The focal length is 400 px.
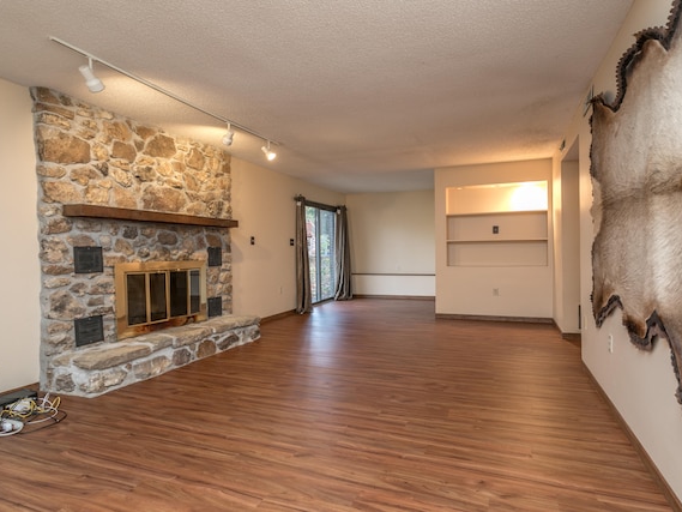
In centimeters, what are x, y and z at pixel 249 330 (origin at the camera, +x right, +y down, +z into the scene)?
(-114, 93, 507)

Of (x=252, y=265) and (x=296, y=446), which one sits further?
(x=252, y=265)

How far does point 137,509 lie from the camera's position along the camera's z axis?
1834mm

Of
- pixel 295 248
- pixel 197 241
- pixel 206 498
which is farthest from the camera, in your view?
pixel 295 248

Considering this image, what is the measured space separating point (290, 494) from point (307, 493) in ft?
0.26

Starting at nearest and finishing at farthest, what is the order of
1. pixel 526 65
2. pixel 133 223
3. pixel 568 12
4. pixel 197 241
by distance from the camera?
pixel 568 12, pixel 526 65, pixel 133 223, pixel 197 241

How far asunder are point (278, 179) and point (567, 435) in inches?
222

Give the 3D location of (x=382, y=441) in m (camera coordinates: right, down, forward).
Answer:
(0.25, 1.10, 2.37)

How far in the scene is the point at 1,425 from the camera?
268 cm

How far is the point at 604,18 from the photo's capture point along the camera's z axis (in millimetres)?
2276

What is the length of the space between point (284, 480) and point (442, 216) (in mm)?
5132

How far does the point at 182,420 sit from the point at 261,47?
8.34 ft

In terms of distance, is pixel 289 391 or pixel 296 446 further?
pixel 289 391

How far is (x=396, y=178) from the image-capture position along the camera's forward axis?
7.39m

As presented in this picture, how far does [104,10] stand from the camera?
2.24 m

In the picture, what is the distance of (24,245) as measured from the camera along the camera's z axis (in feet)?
11.0

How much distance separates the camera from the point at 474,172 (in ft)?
20.3

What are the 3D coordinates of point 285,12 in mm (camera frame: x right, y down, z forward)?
(-304, -1351, 2235)

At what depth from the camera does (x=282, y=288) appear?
6930mm

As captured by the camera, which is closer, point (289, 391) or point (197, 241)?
point (289, 391)

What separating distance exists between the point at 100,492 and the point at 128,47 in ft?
8.50

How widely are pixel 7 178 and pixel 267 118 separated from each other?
219cm

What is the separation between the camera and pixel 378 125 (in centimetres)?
424
